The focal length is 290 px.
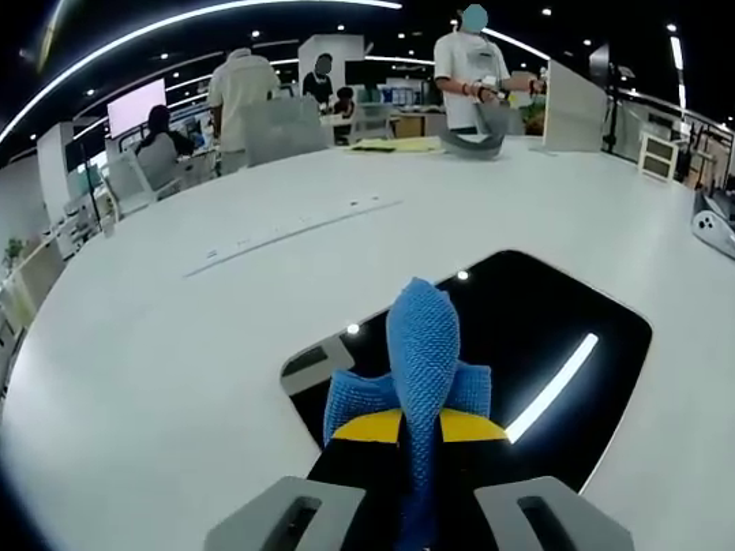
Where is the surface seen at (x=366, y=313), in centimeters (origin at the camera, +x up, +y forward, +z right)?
(-2.6, 20.1, -0.1)

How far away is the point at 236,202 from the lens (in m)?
0.483

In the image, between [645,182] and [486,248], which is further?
[645,182]

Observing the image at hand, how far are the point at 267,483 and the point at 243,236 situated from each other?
0.297 m

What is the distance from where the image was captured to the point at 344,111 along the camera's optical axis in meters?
3.549

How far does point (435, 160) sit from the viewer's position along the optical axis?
0.629 metres

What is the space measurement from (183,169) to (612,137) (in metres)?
3.157

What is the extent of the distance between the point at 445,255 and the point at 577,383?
0.163 m

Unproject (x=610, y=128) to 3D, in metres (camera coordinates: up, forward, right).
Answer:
(1.010, 1.205, 1.536)

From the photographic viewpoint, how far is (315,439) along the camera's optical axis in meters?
0.120

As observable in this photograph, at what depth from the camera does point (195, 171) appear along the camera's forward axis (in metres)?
1.928

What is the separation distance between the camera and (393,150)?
0.755m

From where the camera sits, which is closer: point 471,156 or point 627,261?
point 627,261

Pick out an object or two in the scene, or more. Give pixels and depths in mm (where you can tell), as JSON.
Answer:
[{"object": "dark rectangular mirror", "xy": [559, 333]}, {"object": "blue cleaning cloth", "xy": [423, 347], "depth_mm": 109}, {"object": "white table", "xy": [164, 347]}]

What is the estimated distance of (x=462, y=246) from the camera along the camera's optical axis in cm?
26.8

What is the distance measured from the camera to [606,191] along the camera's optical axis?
0.445m

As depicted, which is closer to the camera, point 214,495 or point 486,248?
point 214,495

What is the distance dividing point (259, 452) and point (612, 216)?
20.55 inches
